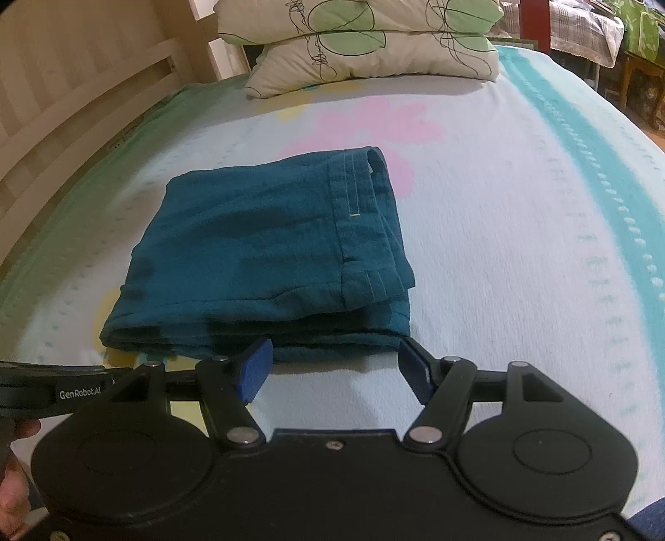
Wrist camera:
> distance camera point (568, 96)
The depth of point (568, 96) is 15.4 inches.
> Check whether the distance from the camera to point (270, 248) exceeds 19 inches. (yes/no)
No.
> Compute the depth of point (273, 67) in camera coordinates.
In this image, the depth of point (273, 67) is roughly 21.8 inches.
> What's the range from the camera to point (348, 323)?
The distance from the camera to point (348, 323) comes out to 8.0 inches.
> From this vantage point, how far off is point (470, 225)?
The picture puts point (470, 225) at a depth of 9.9 inches.
